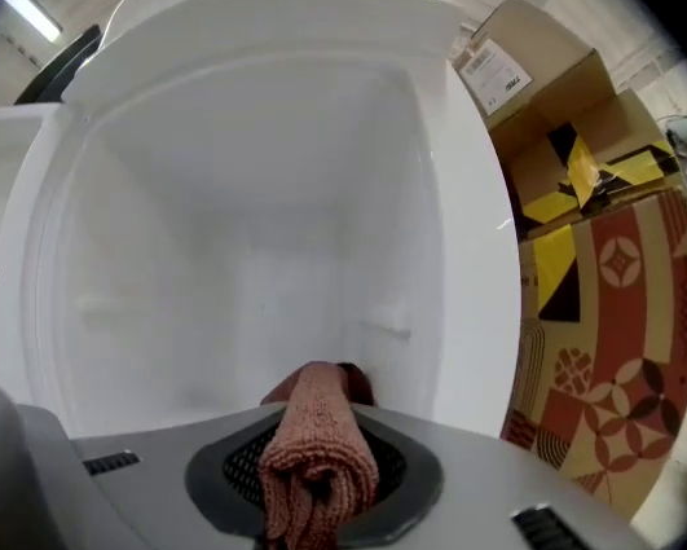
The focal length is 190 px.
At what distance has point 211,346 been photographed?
197 mm

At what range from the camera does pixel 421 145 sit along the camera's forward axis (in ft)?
0.25

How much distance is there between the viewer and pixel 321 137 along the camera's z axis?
0.14m

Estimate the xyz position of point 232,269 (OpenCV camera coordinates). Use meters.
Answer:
(-0.135, -0.008, 0.215)

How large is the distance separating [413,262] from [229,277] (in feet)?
0.69

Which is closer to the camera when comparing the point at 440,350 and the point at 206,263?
the point at 440,350

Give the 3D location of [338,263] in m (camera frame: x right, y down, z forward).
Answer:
(-0.006, -0.014, 0.225)

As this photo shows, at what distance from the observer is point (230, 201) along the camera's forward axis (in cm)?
21.4

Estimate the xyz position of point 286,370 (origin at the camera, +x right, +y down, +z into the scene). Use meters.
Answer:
(-0.065, 0.111, 0.203)

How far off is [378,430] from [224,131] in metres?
0.21

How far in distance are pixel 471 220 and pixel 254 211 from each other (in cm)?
23.5

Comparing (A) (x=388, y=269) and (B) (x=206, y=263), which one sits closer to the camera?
(A) (x=388, y=269)

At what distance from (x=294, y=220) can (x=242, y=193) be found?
7.0 centimetres

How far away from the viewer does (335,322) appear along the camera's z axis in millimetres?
215

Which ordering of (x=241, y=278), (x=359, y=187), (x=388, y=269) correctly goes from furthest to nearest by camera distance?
(x=241, y=278) → (x=359, y=187) → (x=388, y=269)

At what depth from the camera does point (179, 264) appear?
183 millimetres

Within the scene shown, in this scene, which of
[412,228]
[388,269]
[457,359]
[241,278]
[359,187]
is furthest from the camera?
[241,278]

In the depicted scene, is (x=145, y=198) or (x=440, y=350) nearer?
(x=440, y=350)

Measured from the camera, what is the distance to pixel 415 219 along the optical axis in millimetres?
84

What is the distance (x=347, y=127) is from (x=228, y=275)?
199 millimetres

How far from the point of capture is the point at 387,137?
111 mm

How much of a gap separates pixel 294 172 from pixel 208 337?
21.4 cm

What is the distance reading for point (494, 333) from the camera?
0.06 m
